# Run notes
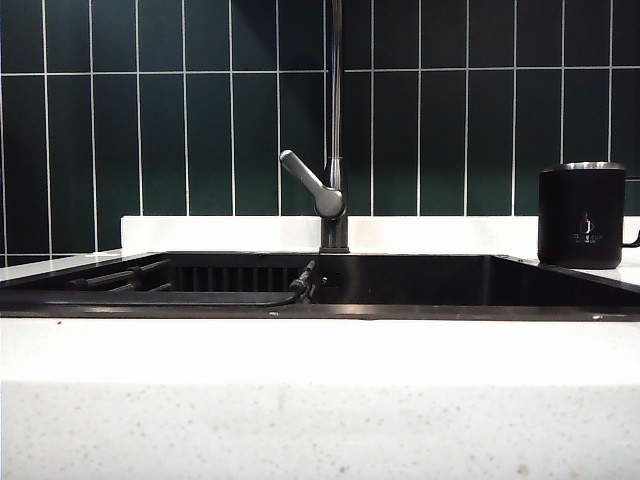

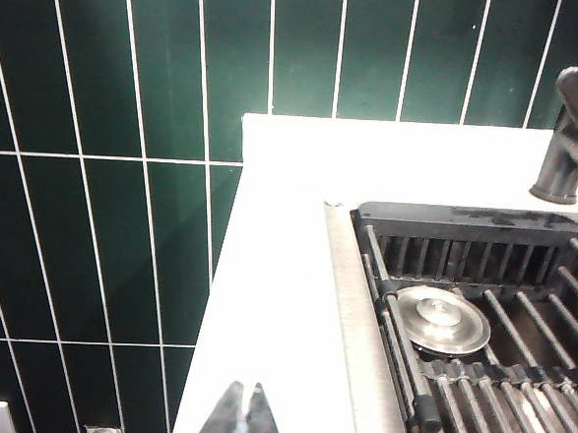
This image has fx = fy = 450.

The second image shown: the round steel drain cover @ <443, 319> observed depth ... 37.7 centimetres.
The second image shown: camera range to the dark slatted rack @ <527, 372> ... 34.9 centimetres.
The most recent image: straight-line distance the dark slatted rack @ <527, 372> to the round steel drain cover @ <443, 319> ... 7.1 centimetres.
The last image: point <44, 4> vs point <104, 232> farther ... Point <104, 232>.
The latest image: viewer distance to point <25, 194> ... 58.9 centimetres.
